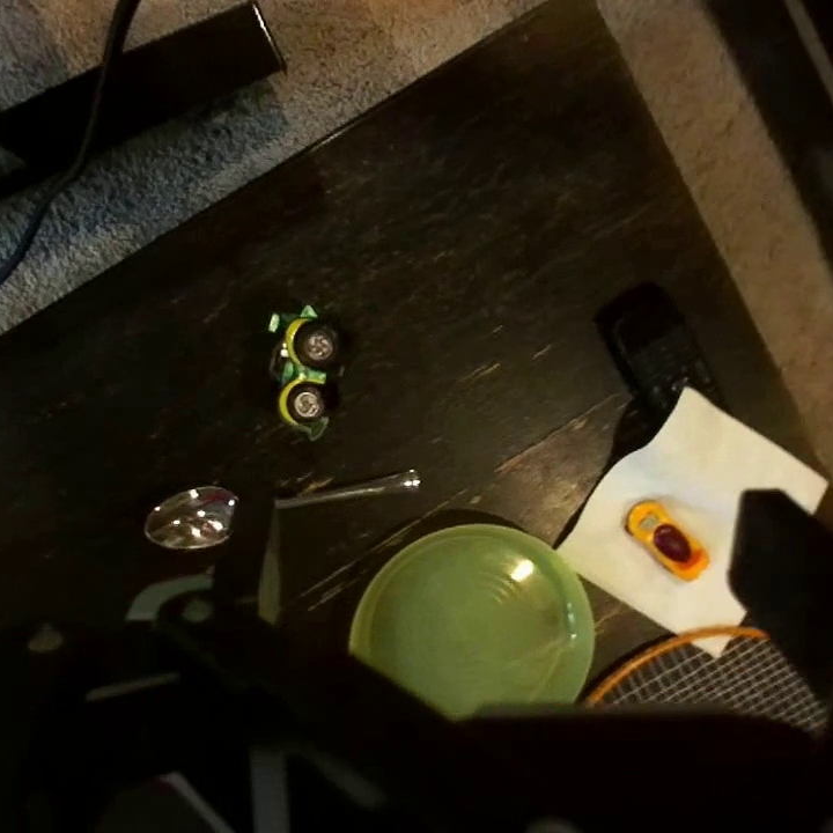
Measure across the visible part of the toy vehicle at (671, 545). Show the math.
Real span ≈ 7.3 cm
Opposite edges: (632, 506), (699, 573)
Span in the image = √((699 - 632)² + (573 - 506)²) = 95 px
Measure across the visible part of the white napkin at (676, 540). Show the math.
Real span ≈ 15.8 cm
Opposite edges: (633, 606), (750, 430)
Span in the image = √((750 - 633)² + (606 - 430)²) = 211 px
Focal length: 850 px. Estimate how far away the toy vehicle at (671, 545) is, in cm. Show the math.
Depth = focal length × real span / span in the image = 850 × 7.3 / 95 = 65.3 cm
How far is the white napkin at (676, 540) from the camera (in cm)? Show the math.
Depth = focal length × real span / span in the image = 850 × 15.8 / 211 = 63.6 cm
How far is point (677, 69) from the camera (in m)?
0.994
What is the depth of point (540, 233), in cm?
60.4
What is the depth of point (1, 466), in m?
0.584
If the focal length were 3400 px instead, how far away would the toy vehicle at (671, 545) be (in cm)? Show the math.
Depth = focal length × real span / span in the image = 3400 × 7.3 / 95 = 261.3 cm
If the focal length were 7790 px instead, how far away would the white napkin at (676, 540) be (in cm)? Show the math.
Depth = focal length × real span / span in the image = 7790 × 15.8 / 211 = 583.3 cm
